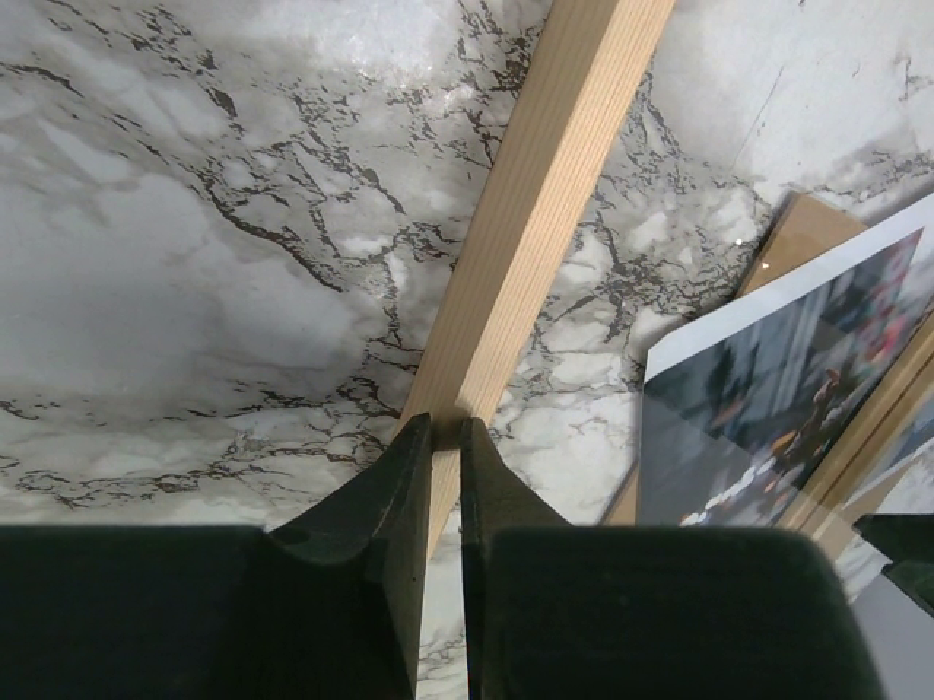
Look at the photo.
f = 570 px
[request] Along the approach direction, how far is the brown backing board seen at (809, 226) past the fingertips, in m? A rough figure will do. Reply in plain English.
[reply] The remaining forward travel before the fingers are even with the brown backing board seen at (809, 226) is 0.09 meters.
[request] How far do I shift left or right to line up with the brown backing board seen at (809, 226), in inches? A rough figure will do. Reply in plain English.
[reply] Measured left/right from the fingertips, the brown backing board seen at (809, 226) sits 5 inches to the right.
